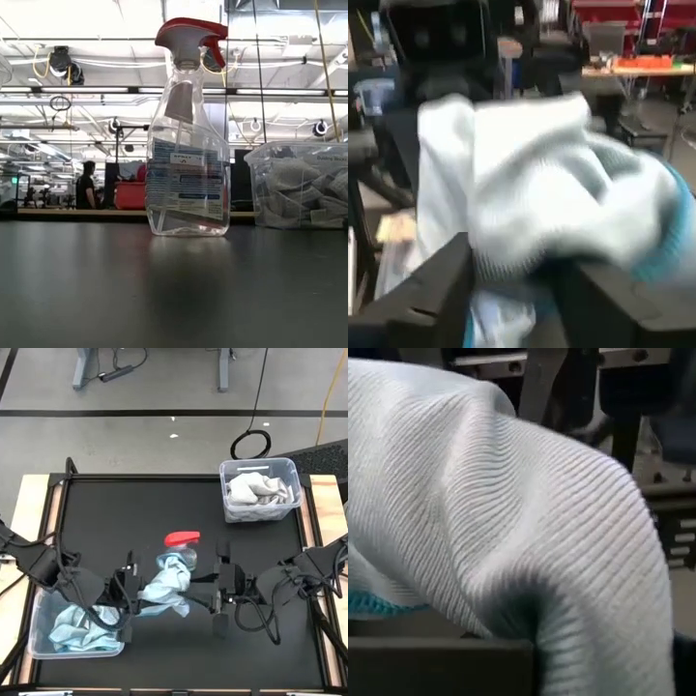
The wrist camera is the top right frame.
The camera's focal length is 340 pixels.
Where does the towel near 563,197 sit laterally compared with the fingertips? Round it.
Right 0.01 m.
